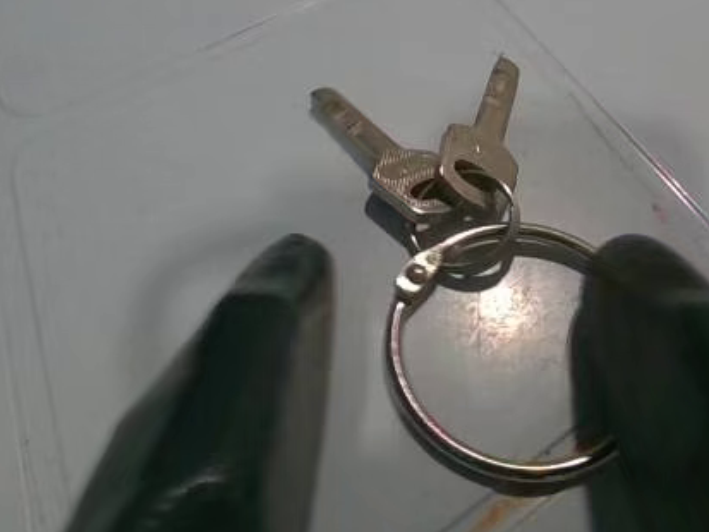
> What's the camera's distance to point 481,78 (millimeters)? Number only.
138
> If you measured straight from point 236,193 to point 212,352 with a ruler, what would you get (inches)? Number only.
2.3
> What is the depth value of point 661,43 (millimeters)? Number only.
141
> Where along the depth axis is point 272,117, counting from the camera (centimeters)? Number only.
13.6
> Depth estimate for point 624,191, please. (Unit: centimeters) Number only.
12.1
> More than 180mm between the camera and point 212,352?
No.
